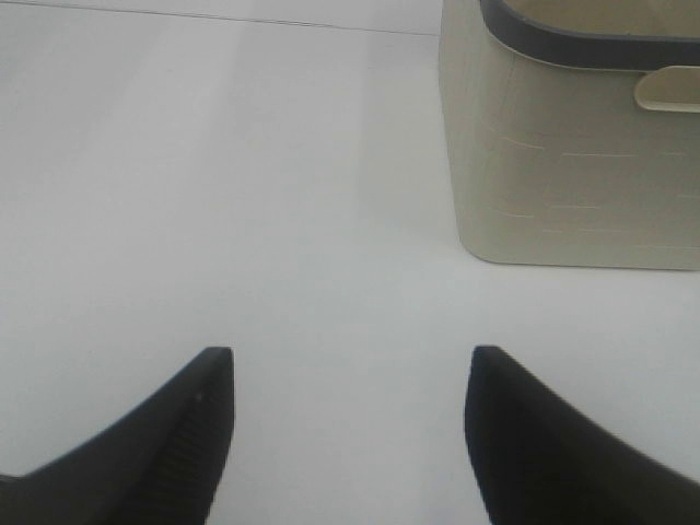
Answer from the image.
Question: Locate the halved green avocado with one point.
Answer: not in the image

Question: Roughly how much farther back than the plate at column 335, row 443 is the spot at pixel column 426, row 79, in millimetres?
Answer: no plate in view

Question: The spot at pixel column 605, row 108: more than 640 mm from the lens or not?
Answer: no

